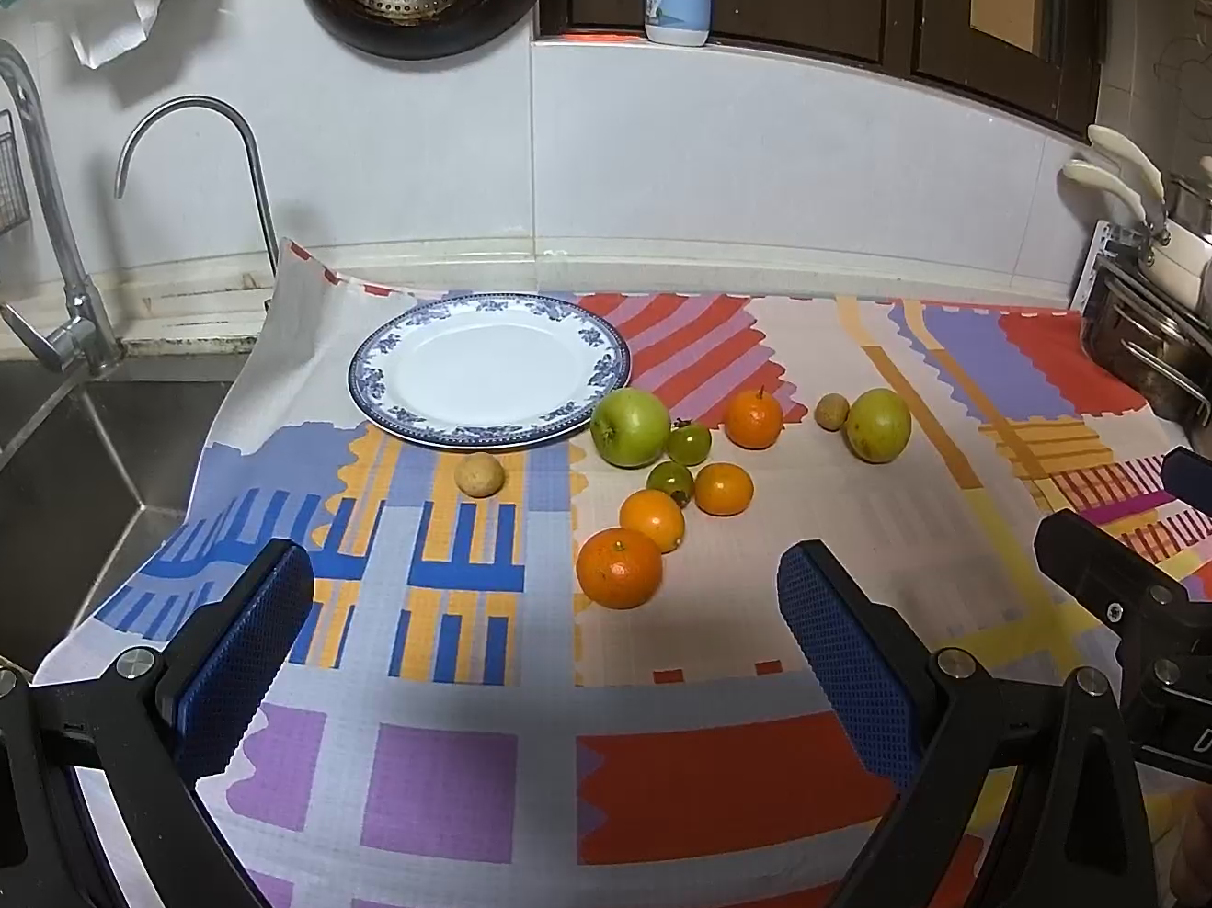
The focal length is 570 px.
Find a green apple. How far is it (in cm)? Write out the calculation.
Location: (631, 426)
Edges: (590, 418), (667, 439)
Size in the image = √((667 − 590)² + (439 − 418)²) = 80 px
Actual size ≈ 4.9 cm
Distance = focal length × actual size ÷ size in the image = 570 × 4.9 ÷ 80 = 34.9 cm
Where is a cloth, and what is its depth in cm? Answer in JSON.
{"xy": [451, 762], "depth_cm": 19.9}
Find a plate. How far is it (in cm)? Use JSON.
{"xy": [490, 371], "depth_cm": 44.3}
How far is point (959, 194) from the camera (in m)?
0.46
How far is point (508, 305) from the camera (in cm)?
51.7
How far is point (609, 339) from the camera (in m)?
0.46
